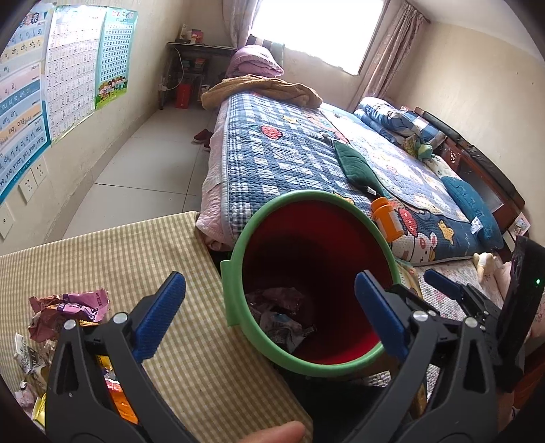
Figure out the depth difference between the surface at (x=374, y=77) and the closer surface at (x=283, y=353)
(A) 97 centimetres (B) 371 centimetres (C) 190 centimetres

C

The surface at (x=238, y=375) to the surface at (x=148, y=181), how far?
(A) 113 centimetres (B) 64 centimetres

A

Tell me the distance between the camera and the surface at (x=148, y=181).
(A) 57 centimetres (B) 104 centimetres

B

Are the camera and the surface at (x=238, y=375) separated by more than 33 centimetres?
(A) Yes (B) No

B

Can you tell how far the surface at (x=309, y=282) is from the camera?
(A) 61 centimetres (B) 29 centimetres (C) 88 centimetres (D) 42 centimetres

D

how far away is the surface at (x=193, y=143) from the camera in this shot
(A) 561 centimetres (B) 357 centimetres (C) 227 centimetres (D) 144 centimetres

D

